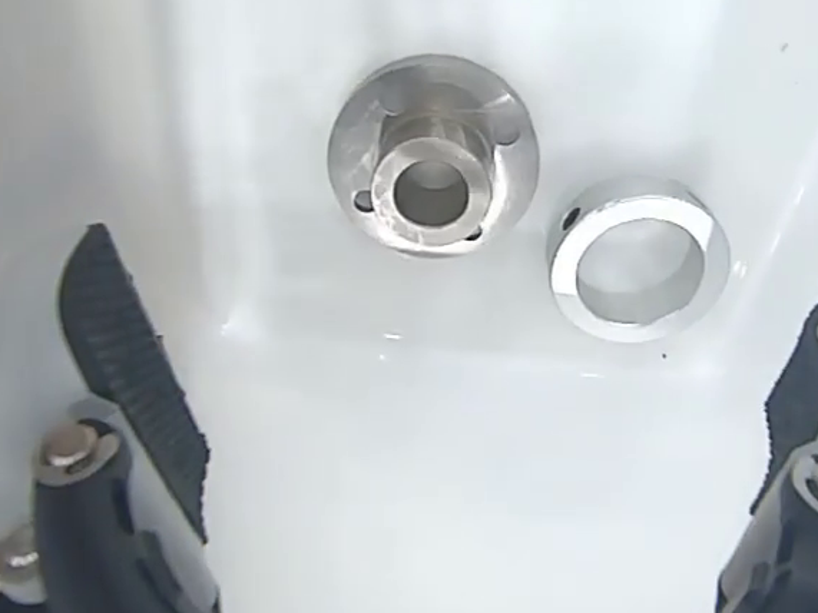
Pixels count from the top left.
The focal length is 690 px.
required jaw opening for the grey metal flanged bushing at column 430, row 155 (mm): 55
